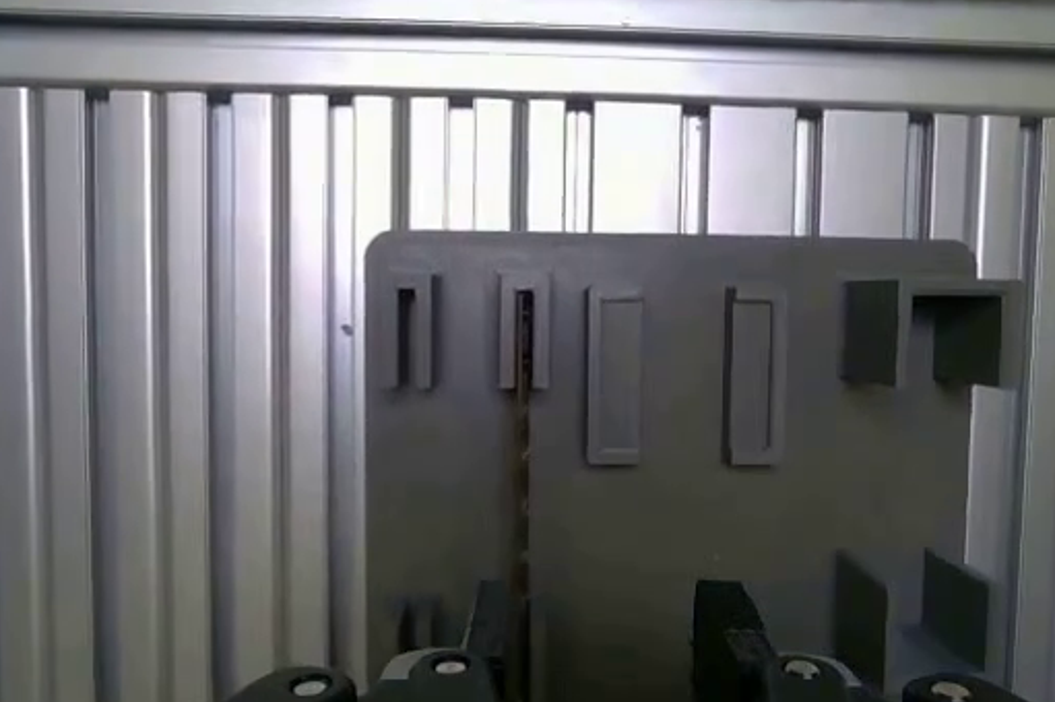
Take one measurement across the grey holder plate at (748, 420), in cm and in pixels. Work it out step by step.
Real span ≈ 20.4 cm
Edge pixels: (367, 524), (962, 531)
Span in pixels = √((962 - 367)² + (531 - 524)²) = 595 px
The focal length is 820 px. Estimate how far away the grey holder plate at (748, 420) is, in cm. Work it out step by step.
Distance from the camera = focal length × real span / span in pixels = 820 × 20.4 / 595 = 28.1 cm
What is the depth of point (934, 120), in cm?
27.9
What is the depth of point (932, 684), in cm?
11.1
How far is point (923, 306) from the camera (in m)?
0.274
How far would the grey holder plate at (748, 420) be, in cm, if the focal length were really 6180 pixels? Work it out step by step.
Distance from the camera = focal length × real span / span in pixels = 6180 × 20.4 / 595 = 211.9 cm
